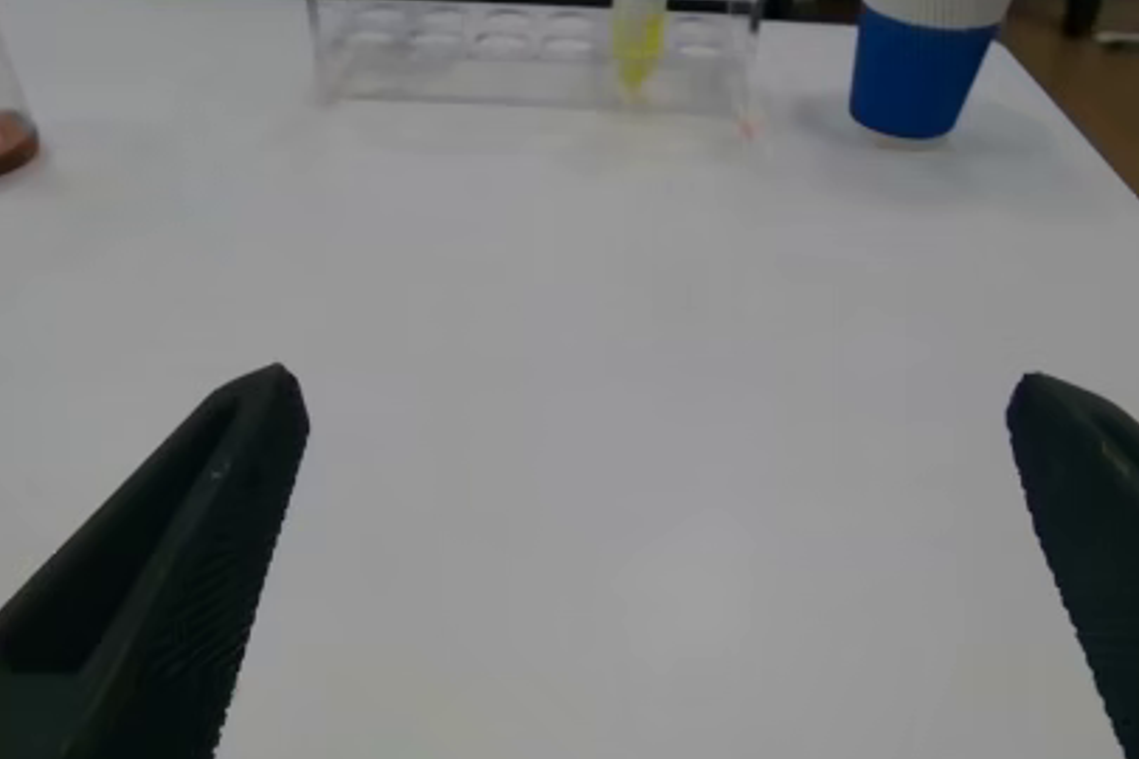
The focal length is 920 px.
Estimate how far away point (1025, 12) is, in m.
2.870
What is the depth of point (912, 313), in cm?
38.5
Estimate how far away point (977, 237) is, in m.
0.431
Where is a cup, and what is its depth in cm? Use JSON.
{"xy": [929, 18], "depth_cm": 44.6}
